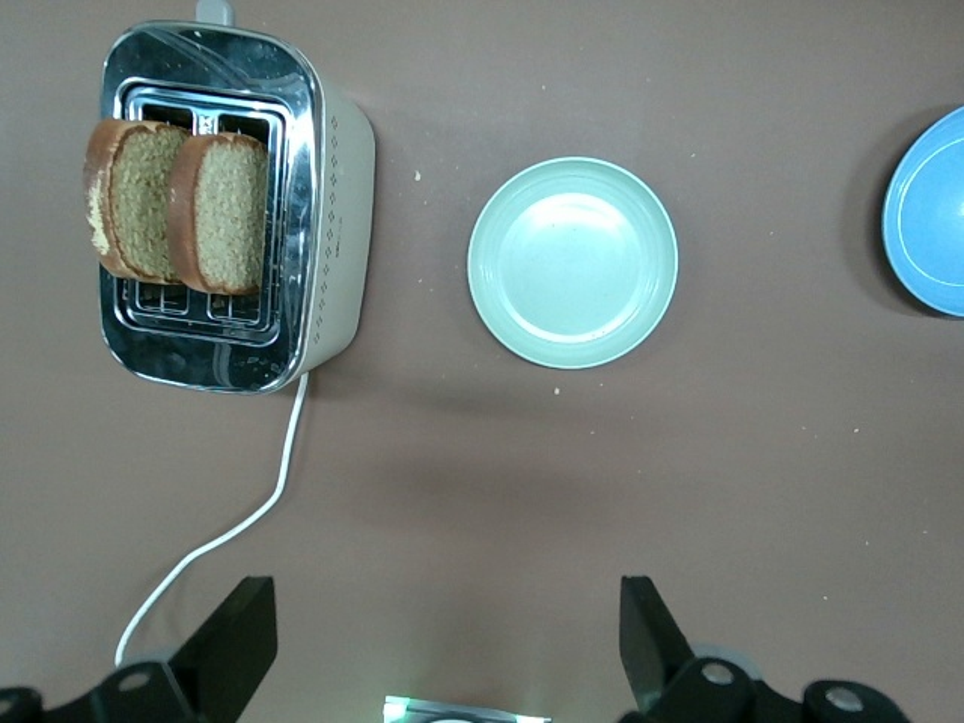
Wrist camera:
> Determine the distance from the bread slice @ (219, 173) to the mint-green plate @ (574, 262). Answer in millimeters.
~326 millimeters
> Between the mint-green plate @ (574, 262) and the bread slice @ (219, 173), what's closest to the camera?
the bread slice
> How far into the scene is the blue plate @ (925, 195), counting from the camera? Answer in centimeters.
~54.7 centimeters
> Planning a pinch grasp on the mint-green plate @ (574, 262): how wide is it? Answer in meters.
~0.197 meters
